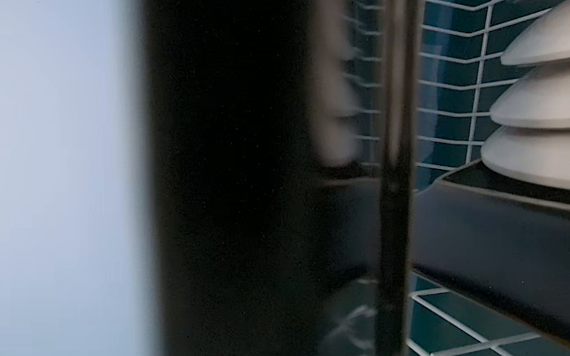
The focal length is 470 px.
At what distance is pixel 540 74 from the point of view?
0.158 m

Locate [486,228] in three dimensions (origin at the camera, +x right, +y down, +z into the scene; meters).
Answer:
(0.065, 0.015, 0.146)

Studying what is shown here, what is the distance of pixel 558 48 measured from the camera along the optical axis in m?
0.148

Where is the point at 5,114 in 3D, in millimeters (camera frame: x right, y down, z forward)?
(-218, -49, 403)

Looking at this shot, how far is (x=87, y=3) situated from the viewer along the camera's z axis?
40.9 cm

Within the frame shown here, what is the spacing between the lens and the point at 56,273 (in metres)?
0.425

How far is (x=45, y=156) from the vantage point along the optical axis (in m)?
0.413

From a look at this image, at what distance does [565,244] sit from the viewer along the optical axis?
0.121 metres

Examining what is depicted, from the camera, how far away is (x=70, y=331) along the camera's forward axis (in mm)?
434

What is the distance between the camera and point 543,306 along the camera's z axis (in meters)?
0.115

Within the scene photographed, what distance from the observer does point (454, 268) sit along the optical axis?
0.480 feet

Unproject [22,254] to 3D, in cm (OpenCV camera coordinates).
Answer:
(-20.9, 5.6, 41.7)
